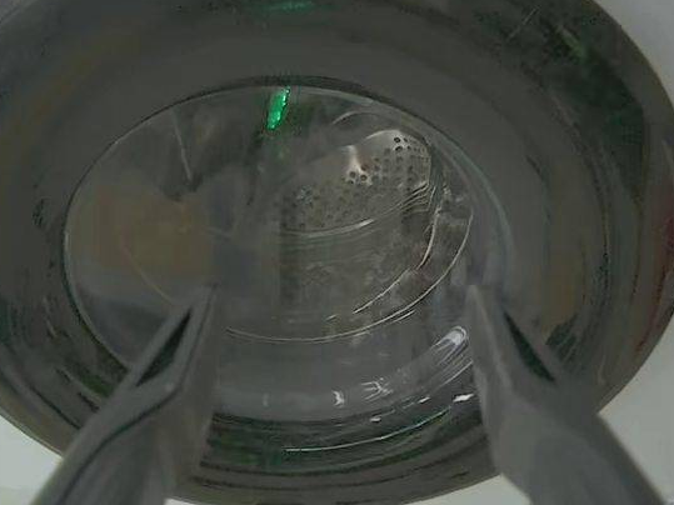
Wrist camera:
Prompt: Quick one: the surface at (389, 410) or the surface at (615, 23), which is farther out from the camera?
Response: In this photo, of the surface at (615, 23) and the surface at (389, 410), the more distant one is the surface at (389, 410).

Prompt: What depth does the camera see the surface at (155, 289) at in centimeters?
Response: Looking through the camera, the surface at (155, 289) is about 46.5 centimetres away.

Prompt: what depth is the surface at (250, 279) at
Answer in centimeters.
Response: The surface at (250, 279) is at a depth of 47.4 centimetres.

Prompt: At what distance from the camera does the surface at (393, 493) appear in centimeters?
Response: In camera coordinates, the surface at (393, 493) has a depth of 51.9 centimetres.

